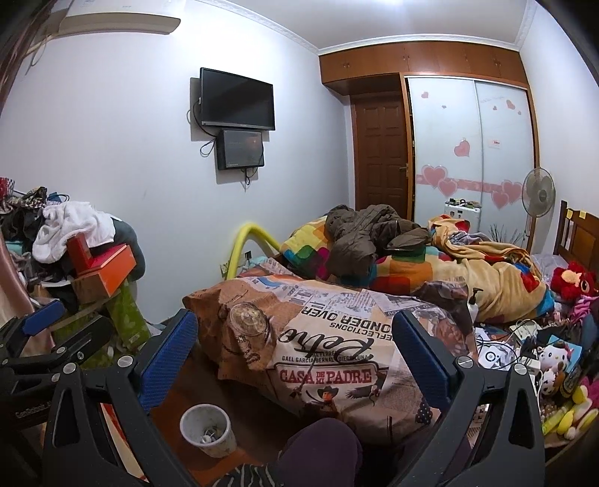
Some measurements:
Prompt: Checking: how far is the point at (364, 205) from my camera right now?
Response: 3227 mm

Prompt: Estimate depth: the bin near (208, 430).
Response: 665 mm

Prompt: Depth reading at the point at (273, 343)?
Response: 644 mm

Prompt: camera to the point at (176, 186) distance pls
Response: 1258 mm

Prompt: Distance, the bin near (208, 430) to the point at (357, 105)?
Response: 3702 mm

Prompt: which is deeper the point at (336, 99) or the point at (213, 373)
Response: The point at (336, 99)

